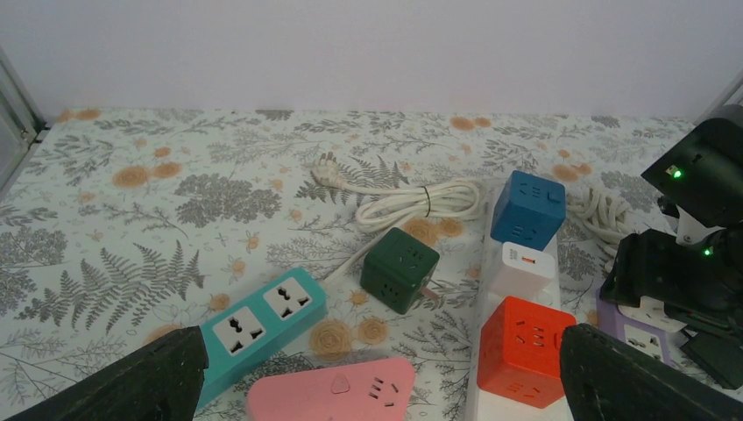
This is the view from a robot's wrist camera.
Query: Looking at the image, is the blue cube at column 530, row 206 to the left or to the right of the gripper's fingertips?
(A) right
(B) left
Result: A
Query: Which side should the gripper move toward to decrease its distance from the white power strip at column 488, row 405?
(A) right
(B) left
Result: A
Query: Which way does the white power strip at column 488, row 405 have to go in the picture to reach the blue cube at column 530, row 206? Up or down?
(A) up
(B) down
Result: A
